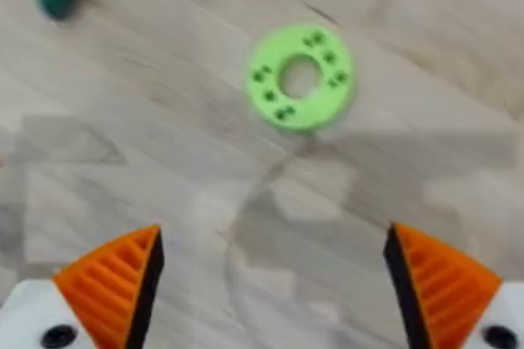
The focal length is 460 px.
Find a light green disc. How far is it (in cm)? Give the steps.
Pixel: (300, 42)
Edge pixels: (248, 78), (353, 78)
Size in pixels = 353 - 248 = 105 px
Real size ~ 8.7 cm
Distance from the camera = focal length * real size / size in pixels = 460 * 8.7 / 105 = 38.1 cm
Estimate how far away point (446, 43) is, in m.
0.389
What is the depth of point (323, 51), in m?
0.379
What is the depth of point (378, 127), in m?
0.402
